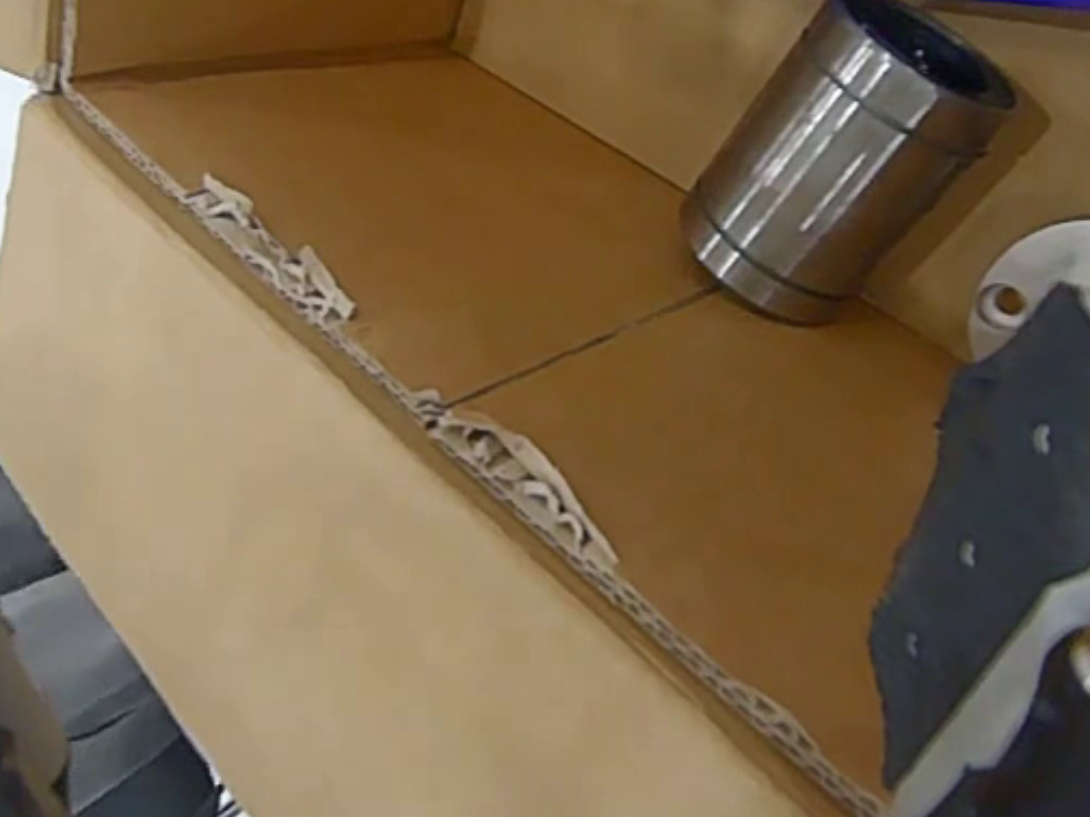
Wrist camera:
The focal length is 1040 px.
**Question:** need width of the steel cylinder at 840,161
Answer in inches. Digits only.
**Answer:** 1.9

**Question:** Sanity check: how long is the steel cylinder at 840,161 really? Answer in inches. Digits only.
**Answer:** 3.3

